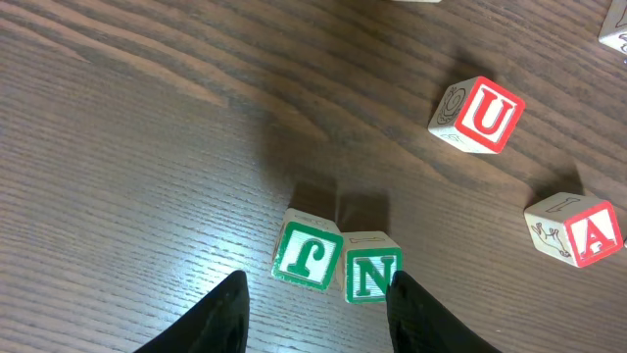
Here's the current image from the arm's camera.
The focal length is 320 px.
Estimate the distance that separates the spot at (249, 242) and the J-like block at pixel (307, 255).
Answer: It's about 4.3 cm.
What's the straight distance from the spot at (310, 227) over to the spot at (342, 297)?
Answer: Roughly 6.4 cm in a straight line.
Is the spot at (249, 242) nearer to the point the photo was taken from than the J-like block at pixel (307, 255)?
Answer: No.
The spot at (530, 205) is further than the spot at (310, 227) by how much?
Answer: About 4.5 cm further away.
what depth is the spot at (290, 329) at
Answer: About 19.2 cm from the camera.
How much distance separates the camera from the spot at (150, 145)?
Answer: 17.4 cm, roughly.
